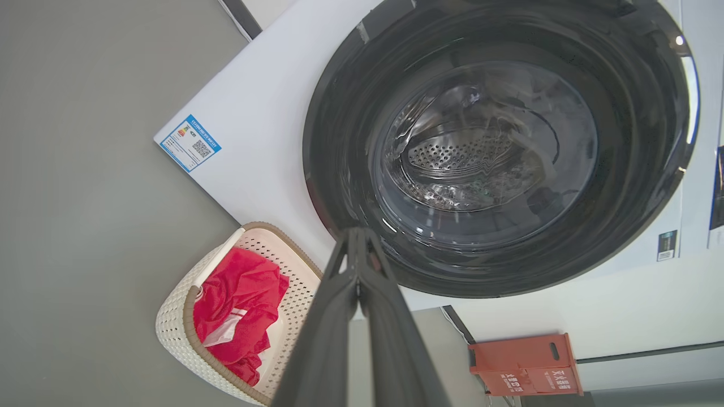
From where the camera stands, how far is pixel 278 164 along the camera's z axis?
1.640ft

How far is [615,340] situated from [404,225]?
2309mm

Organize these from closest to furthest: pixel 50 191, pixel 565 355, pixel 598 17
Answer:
1. pixel 598 17
2. pixel 50 191
3. pixel 565 355

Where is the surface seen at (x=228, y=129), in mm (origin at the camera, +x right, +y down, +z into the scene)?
(-232, -150, 484)

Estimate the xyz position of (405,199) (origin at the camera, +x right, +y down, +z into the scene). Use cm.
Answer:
(8.6, -2.8, 51.6)

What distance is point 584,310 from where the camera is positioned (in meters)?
1.740

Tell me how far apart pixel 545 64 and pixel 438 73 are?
130 millimetres

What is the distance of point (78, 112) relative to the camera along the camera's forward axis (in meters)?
0.424

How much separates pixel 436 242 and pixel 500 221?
0.401 feet

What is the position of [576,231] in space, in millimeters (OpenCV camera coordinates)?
(344, 27, 423)

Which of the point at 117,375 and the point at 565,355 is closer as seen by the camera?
the point at 117,375

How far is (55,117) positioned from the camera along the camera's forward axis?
1.293 feet

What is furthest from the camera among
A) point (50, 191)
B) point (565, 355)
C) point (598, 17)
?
point (565, 355)

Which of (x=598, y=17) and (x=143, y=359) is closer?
(x=598, y=17)

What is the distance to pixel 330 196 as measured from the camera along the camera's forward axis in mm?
483

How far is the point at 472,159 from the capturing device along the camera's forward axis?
46.4 cm

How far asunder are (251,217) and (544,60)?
0.564 meters

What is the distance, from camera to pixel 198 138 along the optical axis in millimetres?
508

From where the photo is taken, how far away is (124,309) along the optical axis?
40.0 cm

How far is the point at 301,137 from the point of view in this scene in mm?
460

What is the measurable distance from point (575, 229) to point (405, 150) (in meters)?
0.299

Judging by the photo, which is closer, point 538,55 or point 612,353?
point 538,55

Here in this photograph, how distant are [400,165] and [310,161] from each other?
0.155 meters
